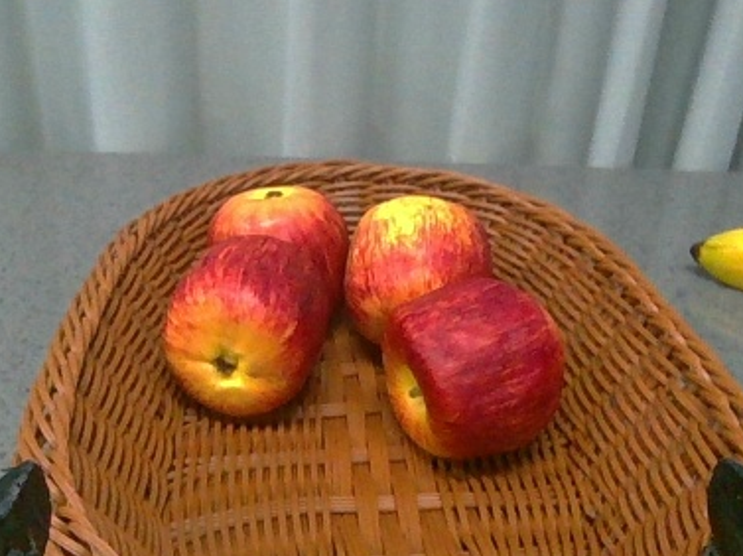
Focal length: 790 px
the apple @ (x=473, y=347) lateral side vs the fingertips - right
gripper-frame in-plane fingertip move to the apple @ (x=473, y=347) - 0.056 m to the right, 0.085 m down
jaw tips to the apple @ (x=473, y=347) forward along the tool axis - 0.161 m
